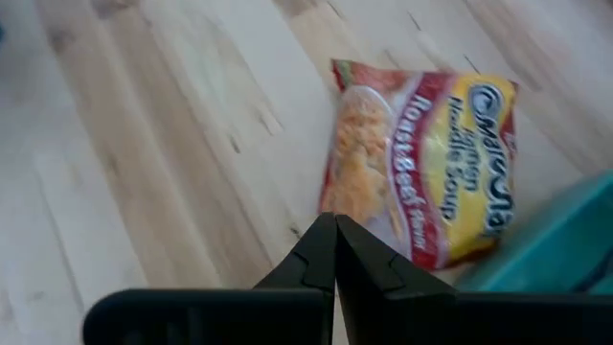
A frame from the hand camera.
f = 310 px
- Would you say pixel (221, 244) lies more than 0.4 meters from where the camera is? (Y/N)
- N.
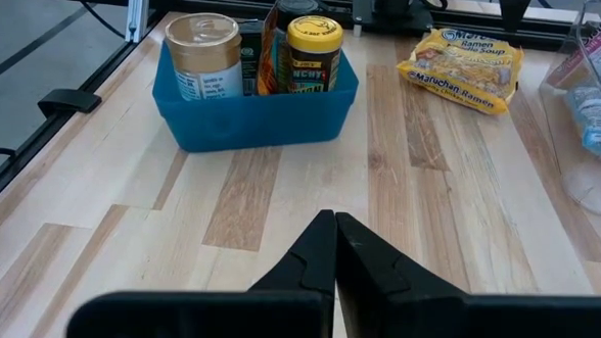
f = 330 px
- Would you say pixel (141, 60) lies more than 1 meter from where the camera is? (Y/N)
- N.
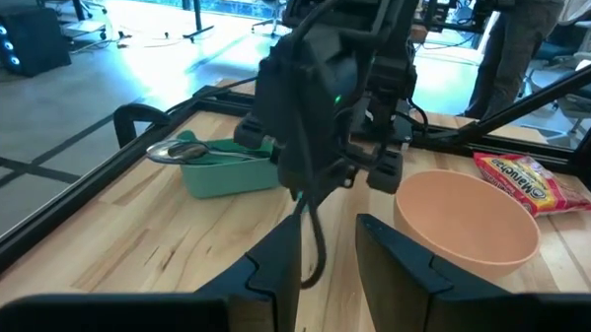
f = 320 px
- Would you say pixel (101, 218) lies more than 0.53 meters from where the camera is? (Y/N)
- N.
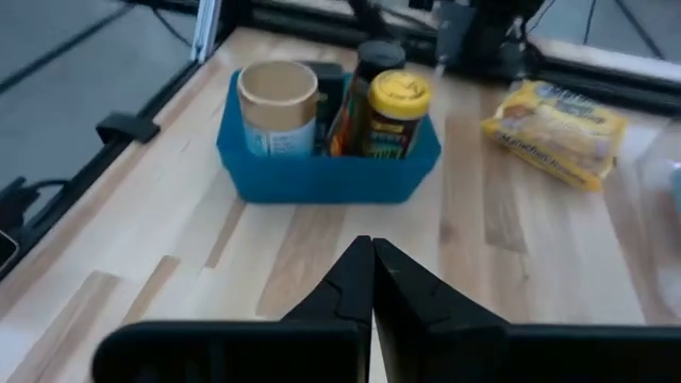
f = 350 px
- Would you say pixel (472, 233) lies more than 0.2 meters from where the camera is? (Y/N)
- Y.
